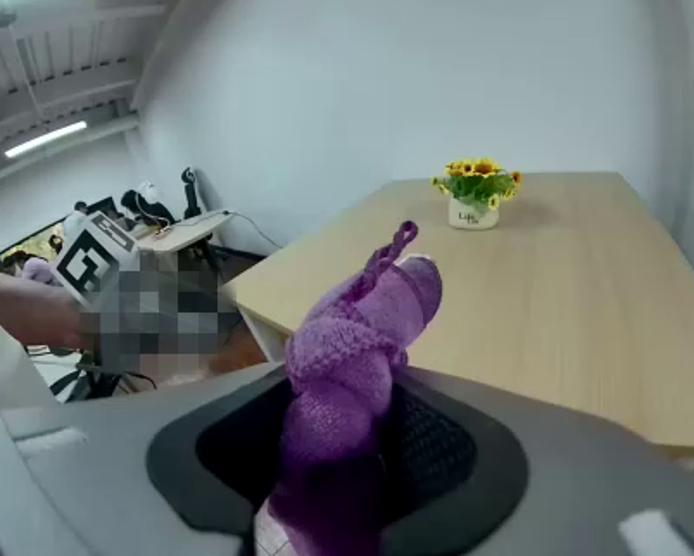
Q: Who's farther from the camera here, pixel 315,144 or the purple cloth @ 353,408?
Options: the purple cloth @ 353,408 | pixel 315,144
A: pixel 315,144
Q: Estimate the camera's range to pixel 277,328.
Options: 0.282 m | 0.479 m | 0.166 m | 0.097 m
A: 0.479 m
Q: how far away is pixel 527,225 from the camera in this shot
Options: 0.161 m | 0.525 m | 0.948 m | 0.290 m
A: 0.525 m
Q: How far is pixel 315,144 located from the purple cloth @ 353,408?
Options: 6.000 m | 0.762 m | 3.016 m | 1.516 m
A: 1.516 m
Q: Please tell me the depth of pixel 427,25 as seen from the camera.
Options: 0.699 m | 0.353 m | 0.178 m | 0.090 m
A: 0.699 m
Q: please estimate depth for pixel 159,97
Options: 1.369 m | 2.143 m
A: 2.143 m
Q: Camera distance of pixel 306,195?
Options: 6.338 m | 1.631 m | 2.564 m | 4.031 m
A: 1.631 m
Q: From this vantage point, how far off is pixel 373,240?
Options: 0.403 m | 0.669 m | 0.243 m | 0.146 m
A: 0.669 m
